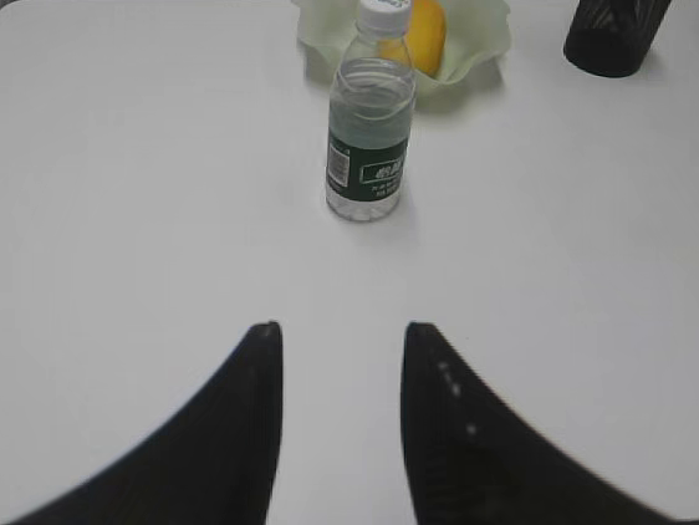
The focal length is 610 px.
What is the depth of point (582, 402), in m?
0.373
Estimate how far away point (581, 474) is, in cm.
7.1
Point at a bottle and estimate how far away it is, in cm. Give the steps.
Location: (372, 95)
Opposite edges: (329, 100), (412, 108)
Apparent size = sqrt((412 - 329)^2 + (108 - 100)^2) = 83 px
Actual size ≈ 5.5 cm
Distance from the camera = focal length * actual size / apparent size = 610 * 5.5 / 83 = 40.4 cm
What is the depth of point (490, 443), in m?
0.077
